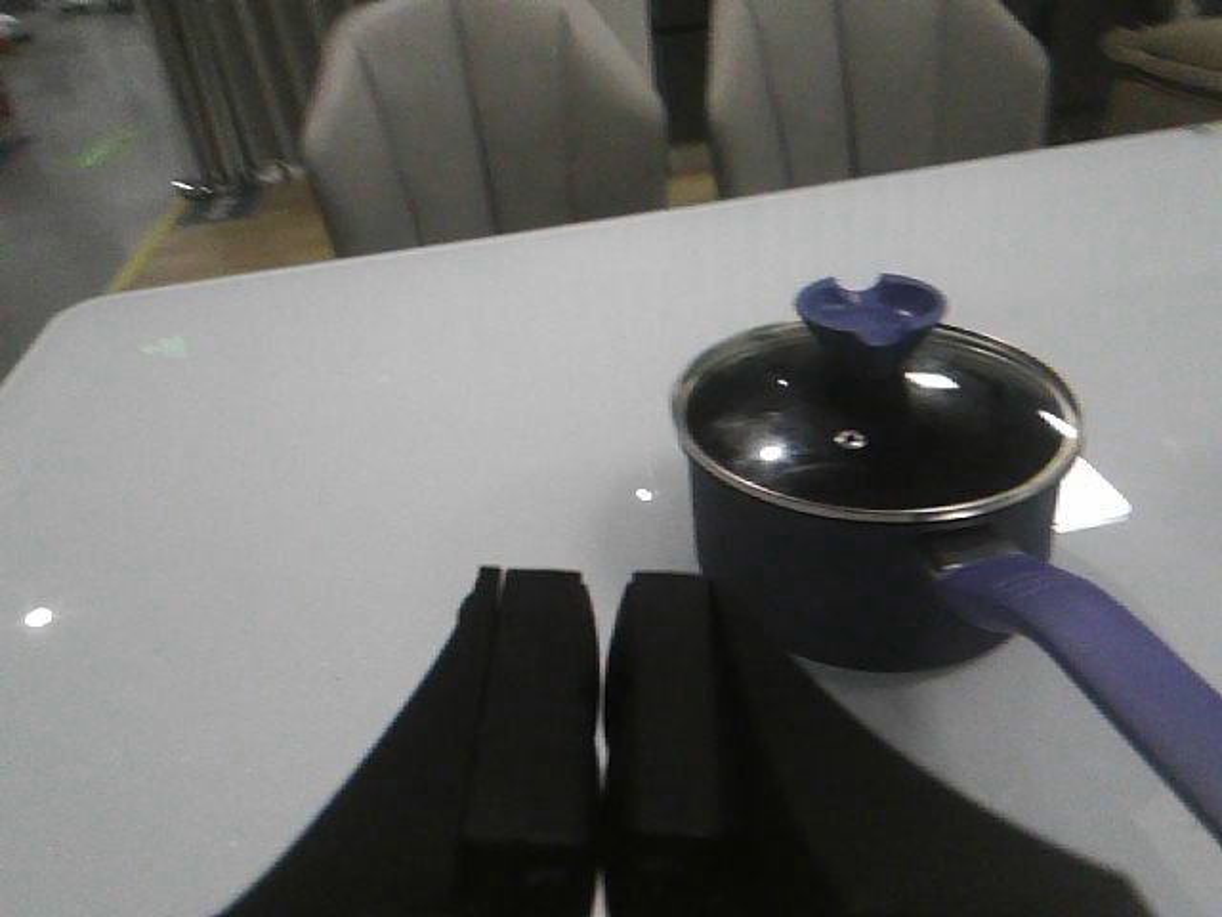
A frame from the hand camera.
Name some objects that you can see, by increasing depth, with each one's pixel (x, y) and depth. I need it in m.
black pot with lid: [1177, 717], 0.246 m
white paper: [1087, 499], 0.481 m
gray chair: [428, 121], 1.309 m
gray chair: [802, 92], 1.342 m

